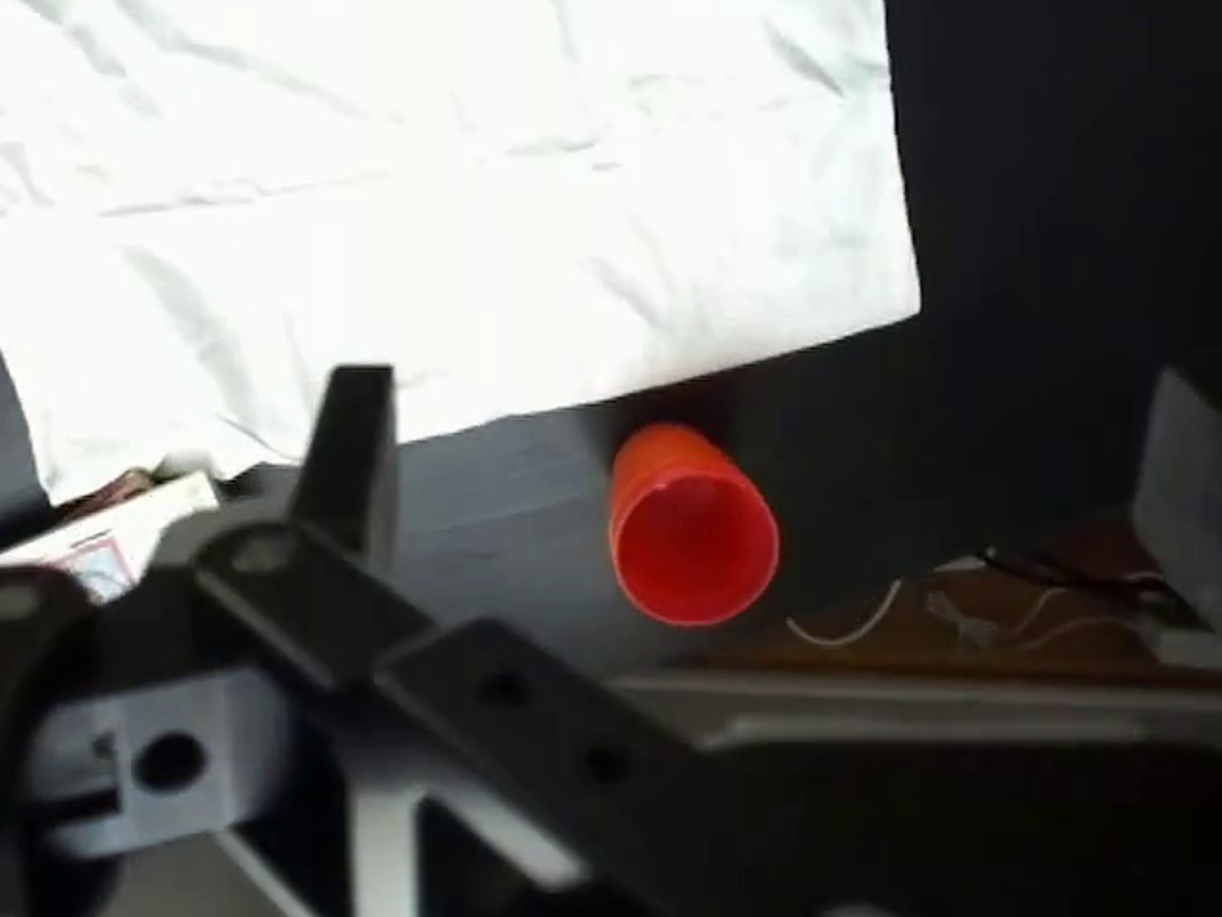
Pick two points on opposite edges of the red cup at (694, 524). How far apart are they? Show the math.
Actual size ~ 9.8 cm
Opposite edges: (694, 428), (694, 627)
Size in pixels = 627 - 428 = 199 px
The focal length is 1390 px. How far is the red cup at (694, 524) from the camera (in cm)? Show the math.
Depth = focal length * actual size / size in pixels = 1390 * 9.8 / 199 = 68.5 cm
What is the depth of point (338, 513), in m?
0.13
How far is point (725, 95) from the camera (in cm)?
68.1
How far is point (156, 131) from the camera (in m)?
0.68
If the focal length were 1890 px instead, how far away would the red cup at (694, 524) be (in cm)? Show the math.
Depth = focal length * actual size / size in pixels = 1890 * 9.8 / 199 = 93.1 cm
